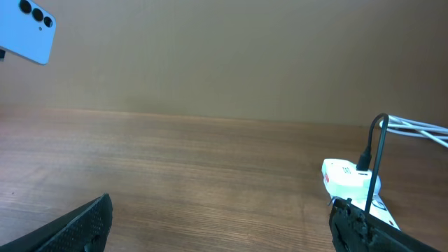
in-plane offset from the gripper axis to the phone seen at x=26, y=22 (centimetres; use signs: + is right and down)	-20.4, -7.2
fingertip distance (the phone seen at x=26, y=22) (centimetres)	28.5
